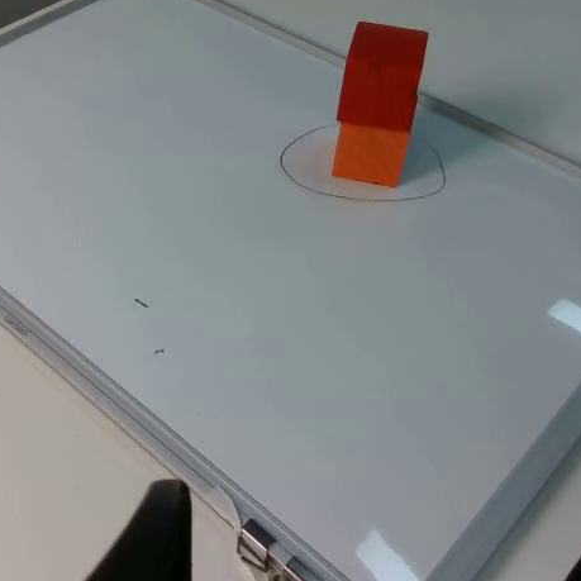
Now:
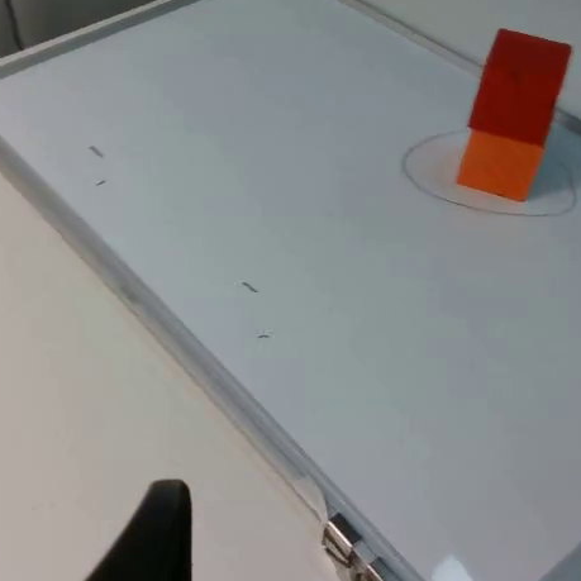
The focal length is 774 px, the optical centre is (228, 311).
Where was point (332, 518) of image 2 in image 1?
[245, 525]
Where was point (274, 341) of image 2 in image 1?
[171, 354]
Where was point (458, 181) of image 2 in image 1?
[334, 174]
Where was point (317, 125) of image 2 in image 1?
[193, 132]
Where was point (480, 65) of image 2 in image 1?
[344, 58]
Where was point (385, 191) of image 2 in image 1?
[267, 191]
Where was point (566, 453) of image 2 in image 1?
[461, 428]
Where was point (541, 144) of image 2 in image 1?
[407, 131]
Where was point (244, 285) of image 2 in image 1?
[136, 301]
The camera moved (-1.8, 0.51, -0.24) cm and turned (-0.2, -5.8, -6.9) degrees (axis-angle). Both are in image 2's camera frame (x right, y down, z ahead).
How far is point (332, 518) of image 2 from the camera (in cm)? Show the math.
Same point in image 1: (245, 525)
Lens distortion: small
With the camera's turn undone = (245, 525) rotated by (0.2, 5.8, 6.9) degrees = (298, 529)
Shift in x = 298 − 332 = -34 px
Pixels from centre = 298 − 228 = 70 px
Depth = (focal length × move right − pixels from centre × move ahead) / shift = (774 × (-1.8) − 70 × (-0.24)) / (-34) = (-1393.2 − (-16.8)) / (-34) = -1376.4 / (-34) = 40.5 cm
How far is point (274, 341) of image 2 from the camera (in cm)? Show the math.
Same point in image 1: (171, 354)
Lens distortion: small
With the camera's turn undone = (171, 354) rotated by (0.2, 5.8, 6.9) degrees = (245, 349)
Shift in x = 245 − 274 = -29 px
Pixels from centre = 245 − 228 = 17 px
Depth = (focal length × move right − pixels from centre × move ahead) / shift = (774 × (-1.8) − 17 × (-0.24)) / (-29) = (-1393.2 − (-4.08)) / (-29) = -1389.12 / (-29) = 47.9 cm
